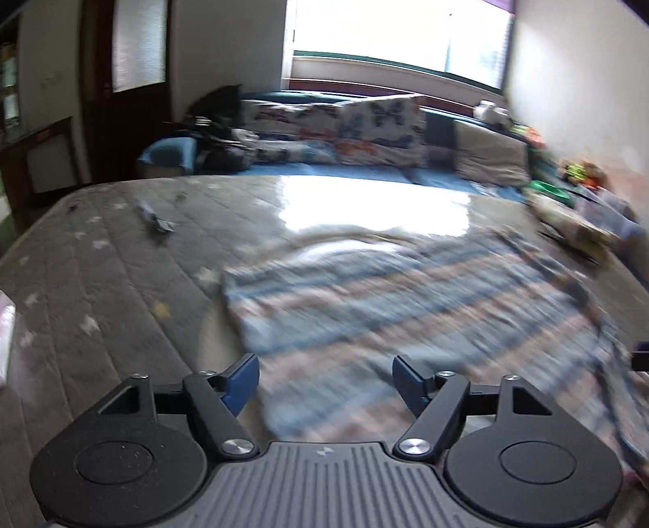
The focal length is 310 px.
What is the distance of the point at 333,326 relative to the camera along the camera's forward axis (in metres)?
0.247

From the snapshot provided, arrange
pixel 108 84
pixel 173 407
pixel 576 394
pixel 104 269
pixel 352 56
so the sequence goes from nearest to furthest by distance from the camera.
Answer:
pixel 173 407 < pixel 576 394 < pixel 104 269 < pixel 108 84 < pixel 352 56

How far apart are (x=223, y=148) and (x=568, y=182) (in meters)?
2.139

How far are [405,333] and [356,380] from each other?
66mm

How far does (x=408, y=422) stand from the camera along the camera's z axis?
0.590ft

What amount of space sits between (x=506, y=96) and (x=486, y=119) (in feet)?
3.109

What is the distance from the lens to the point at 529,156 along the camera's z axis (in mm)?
1819

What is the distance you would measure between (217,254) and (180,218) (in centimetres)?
11.5

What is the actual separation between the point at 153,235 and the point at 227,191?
0.493 ft

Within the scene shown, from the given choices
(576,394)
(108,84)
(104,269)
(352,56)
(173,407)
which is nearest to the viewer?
(173,407)

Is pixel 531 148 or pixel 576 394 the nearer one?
pixel 576 394

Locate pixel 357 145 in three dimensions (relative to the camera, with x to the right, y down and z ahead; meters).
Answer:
(0.193, -0.699, 1.687)

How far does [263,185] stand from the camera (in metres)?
0.484

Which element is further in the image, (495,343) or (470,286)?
(470,286)

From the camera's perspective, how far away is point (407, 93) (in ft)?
6.787

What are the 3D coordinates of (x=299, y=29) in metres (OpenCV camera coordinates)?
(-0.214, -2.017, 2.024)

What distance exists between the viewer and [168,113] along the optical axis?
176.6 cm

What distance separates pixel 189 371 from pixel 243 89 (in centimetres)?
197.5

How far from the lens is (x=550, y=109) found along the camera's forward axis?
1714 mm

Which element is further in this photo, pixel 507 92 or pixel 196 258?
pixel 507 92

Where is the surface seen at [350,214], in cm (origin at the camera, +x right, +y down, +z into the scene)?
(3.5, -6.9, 41.7)

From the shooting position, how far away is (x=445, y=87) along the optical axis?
221.9cm

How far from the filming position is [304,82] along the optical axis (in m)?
1.920
